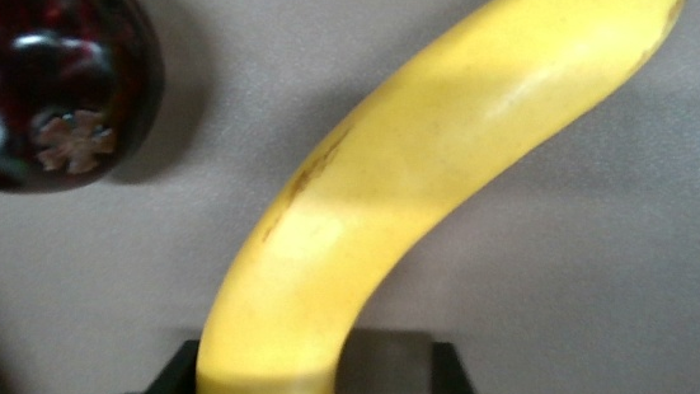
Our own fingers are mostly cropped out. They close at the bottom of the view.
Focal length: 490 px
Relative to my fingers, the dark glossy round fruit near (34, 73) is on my left.
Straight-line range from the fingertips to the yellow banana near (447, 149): 9 centimeters.
